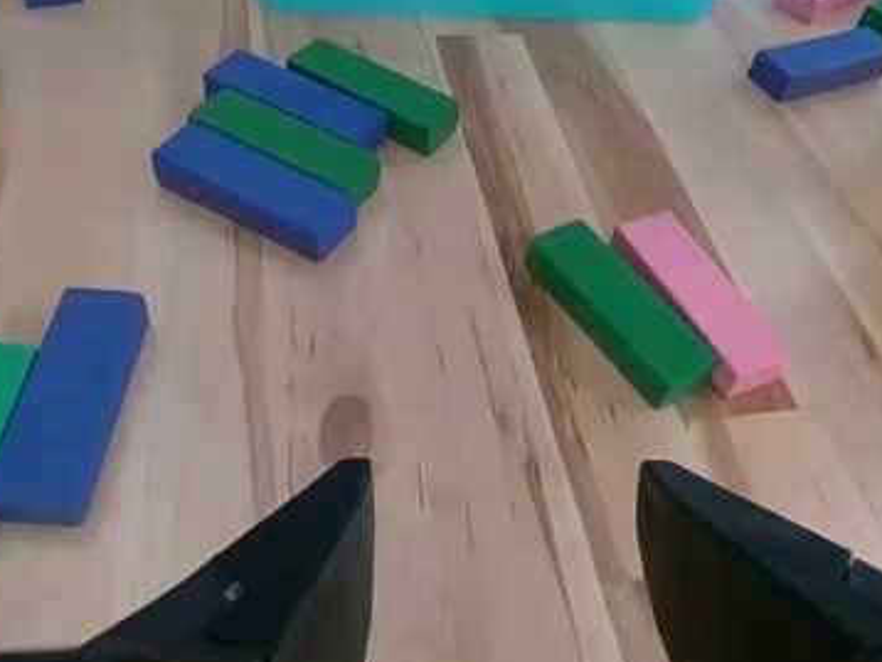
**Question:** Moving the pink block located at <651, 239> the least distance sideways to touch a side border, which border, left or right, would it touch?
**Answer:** right

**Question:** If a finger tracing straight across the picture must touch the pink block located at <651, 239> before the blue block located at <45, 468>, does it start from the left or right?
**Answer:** right

